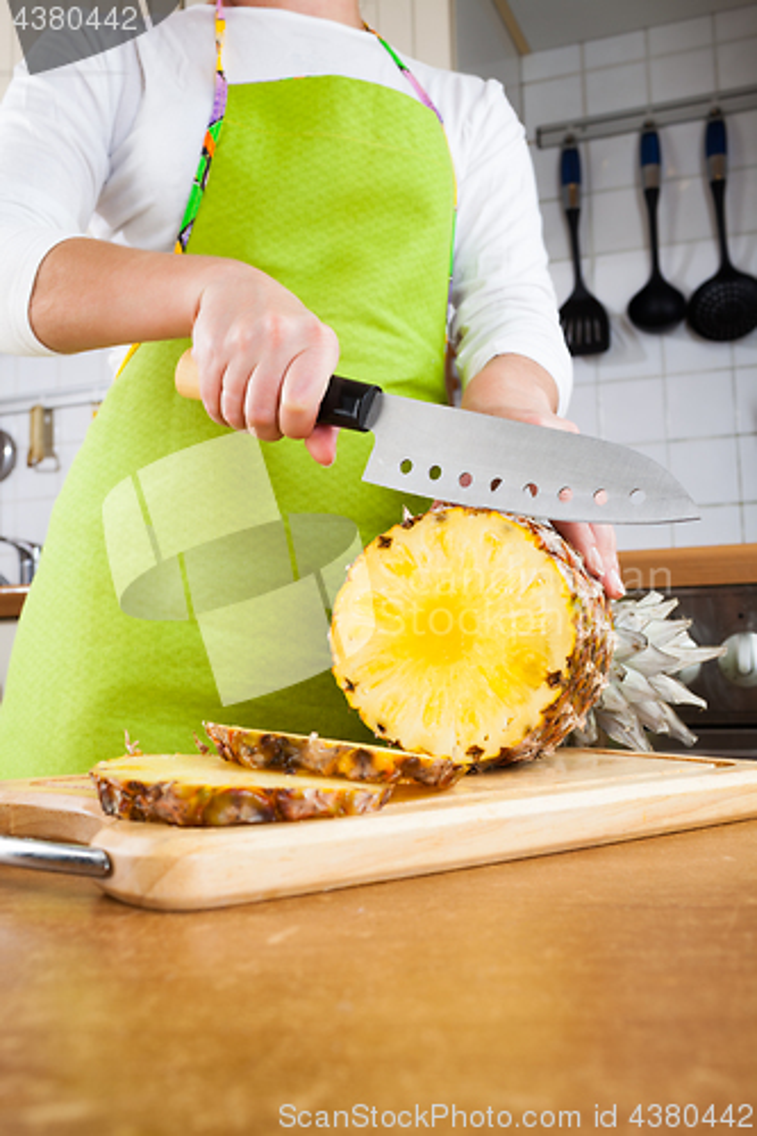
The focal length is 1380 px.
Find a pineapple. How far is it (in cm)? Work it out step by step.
Location: (501, 644)
Edge pixels: (337, 607), (701, 703)
Size in pixels = √((701 − 337)² + (703 − 607)²) = 376 px
True size ≈ 19.6 cm
Depth = focal length × true size / size in pixels = 1380 × 19.6 / 376 = 71.9 cm
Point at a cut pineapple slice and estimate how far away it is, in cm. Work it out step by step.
Location: (221, 791)
Edge pixels: (96, 784), (385, 803)
Size in pixels = √((385 − 96)² + (803 − 784)²) = 290 px
True size ≈ 11.9 cm
Depth = focal length × true size / size in pixels = 1380 × 11.9 / 290 = 56.6 cm
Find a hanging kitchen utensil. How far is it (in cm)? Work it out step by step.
Location: (580, 301)
Edge pixels: (567, 139), (587, 353)
Size in pixels = √((587 − 567)² + (353 − 139)²) = 215 px
True size ≈ 31.0 cm
Depth = focal length × true size / size in pixels = 1380 × 31.0 / 215 = 199.0 cm
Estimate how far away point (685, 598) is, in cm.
116.3
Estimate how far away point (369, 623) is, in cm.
72.3
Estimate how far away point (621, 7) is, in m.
1.954
